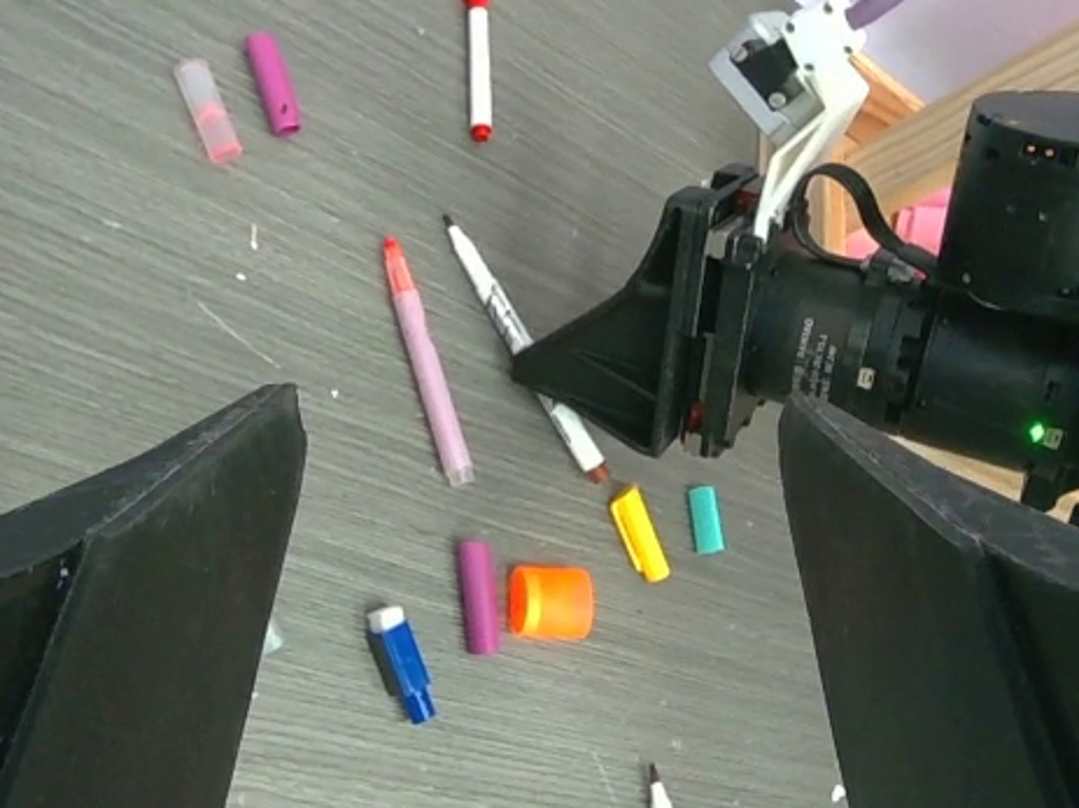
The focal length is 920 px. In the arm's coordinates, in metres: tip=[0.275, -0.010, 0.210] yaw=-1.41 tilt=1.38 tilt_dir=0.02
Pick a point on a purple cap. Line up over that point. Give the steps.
Purple cap: pixel (276, 82)
Spot straight below the gripper: (186, 572)
Offset right in the picture ≈ -0.003 m
Offset up in the picture ≈ 0.188 m
Picture right, in the arm's axes = (cos(yaw), sin(yaw)) = (cos(-1.41), sin(-1.41)) = (0.160, -0.987)
Picture up, in the arm's axes = (-sin(yaw), cos(yaw)) = (0.987, 0.160)
Move = offset right × picture right + offset up × picture up = -0.003 × (0.160, -0.987) + 0.188 × (0.987, 0.160) = (0.185, 0.033) m
Goal = tip + move = (0.275, -0.010) + (0.185, 0.033) = (0.460, 0.023) m
Distance to move = √(0.185² + 0.033²) = 0.188 m
Lined up to begin with (within 0.02 m)? 0.188 ≥ 0.02, so no
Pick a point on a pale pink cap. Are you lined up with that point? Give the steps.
Pale pink cap: pixel (210, 112)
Spot straight below the gripper: (186, 572)
Offset right in the picture ≈ -0.024 m (as if seen from straight overhead; perspective puts the point's pixel right of the landing spot)
Offset up in the picture ≈ 0.165 m
Picture right, in the arm's axes = (cos(yaw), sin(yaw)) = (cos(-1.41), sin(-1.41)) = (0.160, -0.987)
Picture up, in the arm's axes = (-sin(yaw), cos(yaw)) = (0.987, 0.160)
Move = offset right × picture right + offset up × picture up = -0.024 × (0.160, -0.987) + 0.165 × (0.987, 0.160) = (0.159, 0.050) m
Goal = tip + move = (0.275, -0.010) + (0.159, 0.050) = (0.434, 0.040) m
Distance to move = √(0.159² + 0.050²) = 0.167 m
Lined up (within 0.02 m)? 0.167 ≥ 0.02, so no
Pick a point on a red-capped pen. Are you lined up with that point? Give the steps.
Red-capped pen: pixel (481, 45)
Spot straight below the gripper: (186, 572)
Offset right in the picture ≈ 0.090 m
Offset up in the picture ≈ 0.256 m
Picture right, in the arm's axes = (cos(yaw), sin(yaw)) = (cos(-1.41), sin(-1.41)) = (0.160, -0.987)
Picture up, in the arm's axes = (-sin(yaw), cos(yaw)) = (0.987, 0.160)
Move = offset right × picture right + offset up × picture up = 0.090 × (0.160, -0.987) + 0.256 × (0.987, 0.160) = (0.267, -0.048) m
Goal = tip + move = (0.275, -0.010) + (0.267, -0.048) = (0.542, -0.058) m
Distance to move = √(0.267² + (-0.048)²) = 0.271 m
Lined up (within 0.02 m)? 0.271 ≥ 0.02, so no
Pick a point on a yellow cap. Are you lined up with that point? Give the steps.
Yellow cap: pixel (637, 534)
Spot straight below the gripper: (186, 572)
Offset right in the picture ≈ 0.185 m
Offset up in the picture ≈ 0.035 m
Picture right, in the arm's axes = (cos(yaw), sin(yaw)) = (cos(-1.41), sin(-1.41)) = (0.160, -0.987)
Picture up, in the arm's axes = (-sin(yaw), cos(yaw)) = (0.987, 0.160)
Move = offset right × picture right + offset up × picture up = 0.185 × (0.160, -0.987) + 0.035 × (0.987, 0.160) = (0.064, -0.177) m
Goal = tip + move = (0.275, -0.010) + (0.064, -0.177) = (0.339, -0.187) m
Distance to move = √(0.064² + (-0.177)²) = 0.188 m
Lined up (within 0.02 m)? 0.188 ≥ 0.02, so no
